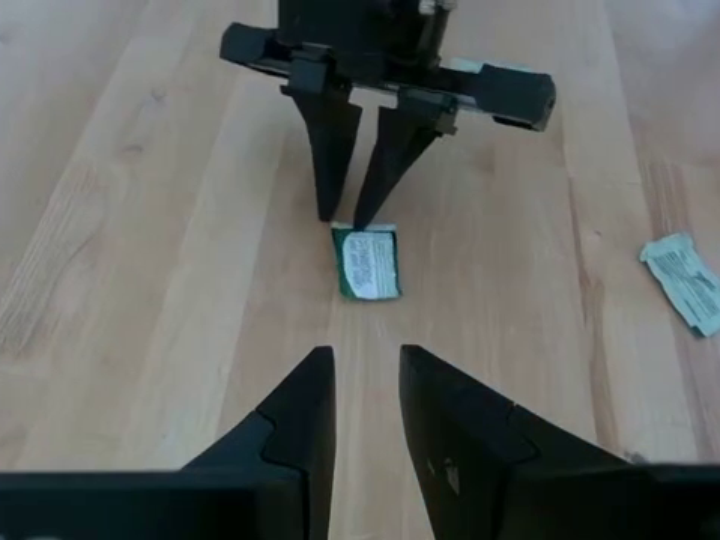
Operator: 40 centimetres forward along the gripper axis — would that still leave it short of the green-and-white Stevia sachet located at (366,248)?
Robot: No
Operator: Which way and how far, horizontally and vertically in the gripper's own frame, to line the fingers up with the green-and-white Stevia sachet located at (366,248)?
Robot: 1.7 centimetres right; 2.6 centimetres down
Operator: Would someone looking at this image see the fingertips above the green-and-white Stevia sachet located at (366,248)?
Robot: No
